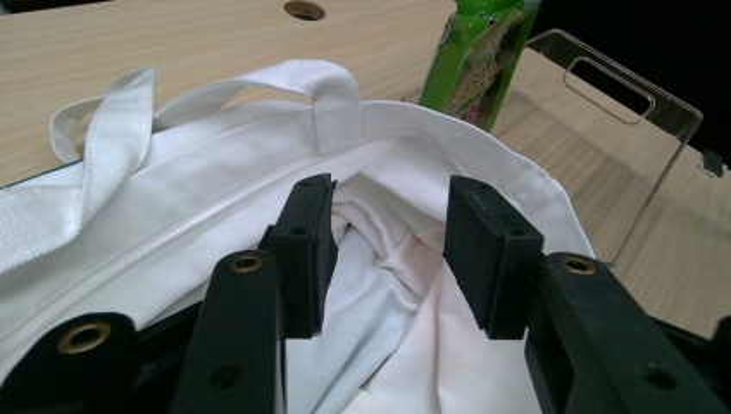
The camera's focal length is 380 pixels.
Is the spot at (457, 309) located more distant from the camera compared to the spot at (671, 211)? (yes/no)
no
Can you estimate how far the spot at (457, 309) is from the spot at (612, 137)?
approx. 340 millimetres
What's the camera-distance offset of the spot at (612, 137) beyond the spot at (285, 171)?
approx. 224 millimetres
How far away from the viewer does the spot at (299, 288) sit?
approx. 81 millimetres
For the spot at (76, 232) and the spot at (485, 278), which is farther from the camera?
the spot at (76, 232)
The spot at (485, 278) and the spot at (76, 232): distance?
approx. 125 millimetres
